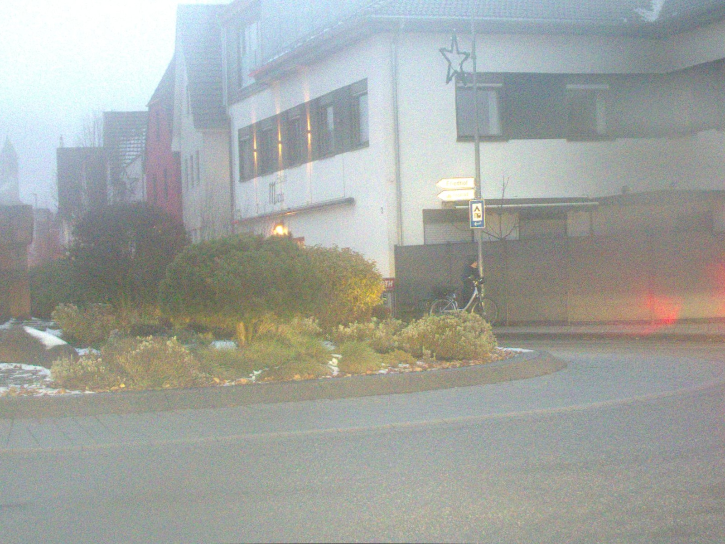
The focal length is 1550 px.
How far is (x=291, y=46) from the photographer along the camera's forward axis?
4750 cm

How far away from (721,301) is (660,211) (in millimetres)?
7529

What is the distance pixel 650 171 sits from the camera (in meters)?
40.5

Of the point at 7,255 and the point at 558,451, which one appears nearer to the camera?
the point at 558,451

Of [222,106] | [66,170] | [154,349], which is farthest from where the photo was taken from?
[66,170]

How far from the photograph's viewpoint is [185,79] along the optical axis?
62.8m

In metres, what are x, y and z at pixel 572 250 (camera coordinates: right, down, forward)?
(4.64, -0.47, 34.27)

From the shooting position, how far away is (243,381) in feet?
47.8

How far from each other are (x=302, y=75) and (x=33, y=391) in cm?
3233

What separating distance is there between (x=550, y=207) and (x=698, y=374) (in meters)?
21.4

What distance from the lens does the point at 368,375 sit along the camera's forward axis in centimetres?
1550

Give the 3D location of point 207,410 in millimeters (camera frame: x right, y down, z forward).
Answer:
(-1345, 1200, 13473)

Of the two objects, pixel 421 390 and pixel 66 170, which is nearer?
pixel 421 390

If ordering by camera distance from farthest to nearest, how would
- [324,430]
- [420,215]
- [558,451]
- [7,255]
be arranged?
[420,215] → [7,255] → [324,430] → [558,451]

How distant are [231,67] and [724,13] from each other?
25.1m

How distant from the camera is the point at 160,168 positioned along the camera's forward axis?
79.1m

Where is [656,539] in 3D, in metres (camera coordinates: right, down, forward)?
(1.49, 1.35, 7.92)

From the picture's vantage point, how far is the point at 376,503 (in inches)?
350

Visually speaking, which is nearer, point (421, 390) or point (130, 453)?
point (130, 453)

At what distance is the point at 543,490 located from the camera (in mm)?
9410

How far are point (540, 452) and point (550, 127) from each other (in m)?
29.3

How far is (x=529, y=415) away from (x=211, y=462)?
3307mm

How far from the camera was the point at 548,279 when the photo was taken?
1371 inches
